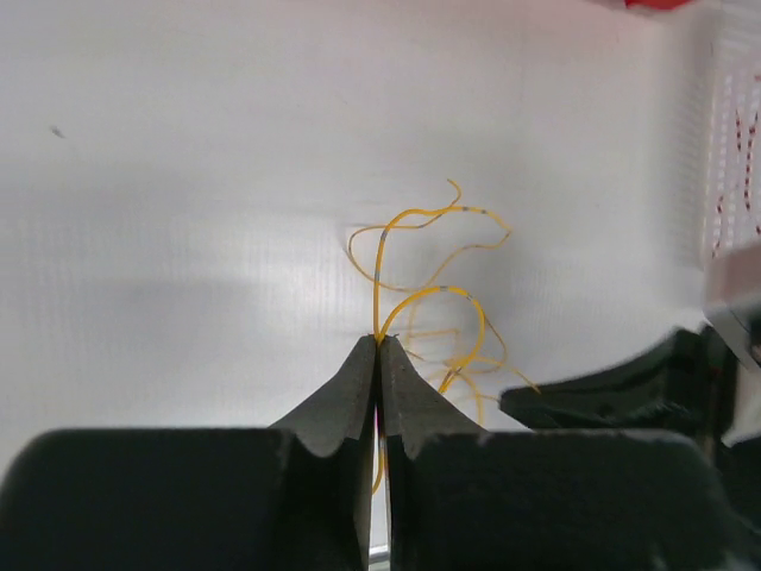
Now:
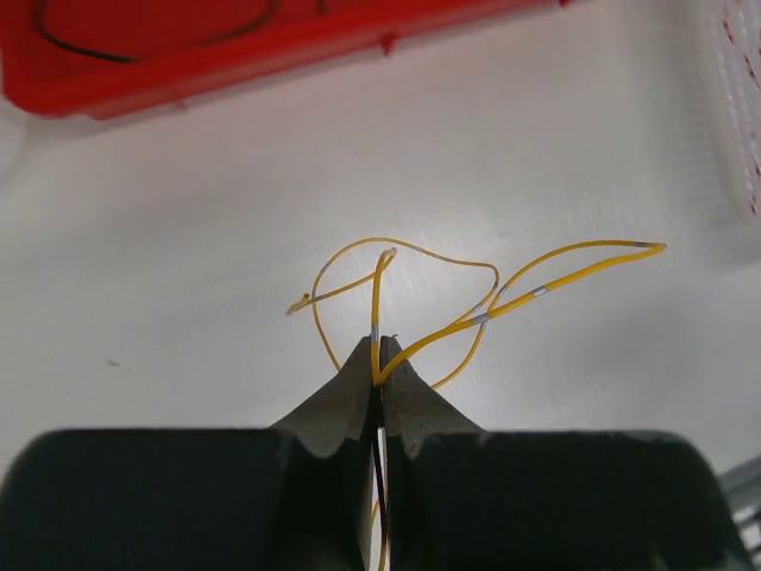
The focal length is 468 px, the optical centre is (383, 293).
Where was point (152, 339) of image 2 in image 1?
[114, 126]
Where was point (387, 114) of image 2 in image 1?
[449, 20]
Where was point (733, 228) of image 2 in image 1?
[690, 270]
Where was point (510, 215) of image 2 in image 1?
[524, 171]
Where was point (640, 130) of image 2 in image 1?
[648, 149]
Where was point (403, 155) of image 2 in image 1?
[451, 66]
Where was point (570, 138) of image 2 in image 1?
[593, 127]
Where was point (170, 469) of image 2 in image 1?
on the gripper
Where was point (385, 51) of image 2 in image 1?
out of view
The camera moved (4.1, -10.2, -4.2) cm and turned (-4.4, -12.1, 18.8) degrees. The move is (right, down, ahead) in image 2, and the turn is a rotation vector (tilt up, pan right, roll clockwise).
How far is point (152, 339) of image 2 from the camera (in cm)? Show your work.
Match in image 1: (114, 126)
Lens distortion: small
With the camera's turn undone = (114, 126) rotated by (4.4, 12.1, -18.8) degrees = (187, 178)
Parallax in y = 178 − 339 = -161 px
Pixels from centre = 178 − 293 = -115 px
Depth = (focal length × move down − pixels from centre × move ahead) ÷ parallax = (468 × (-10.2) − (-115) × (-4.2)) ÷ (-161) = (-4773.6 − 483) ÷ (-161) = -5256.6 ÷ (-161) = 32.6 cm
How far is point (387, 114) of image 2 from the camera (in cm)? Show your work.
Match in image 1: (449, 20)
Lens distortion: small
With the camera's turn undone = (449, 20) rotated by (4.4, 12.1, -18.8) degrees = (450, -65)
Parallax in y = -65 − 114 = -179 px
Pixels from centre = -65 − 293 = -358 px
Depth = (focal length × move down − pixels from centre × move ahead) ÷ parallax = (468 × (-10.2) − (-358) × (-4.2)) ÷ (-179) = (-4773.6 − 1503.6) ÷ (-179) = -6277.2 ÷ (-179) = 35.1 cm
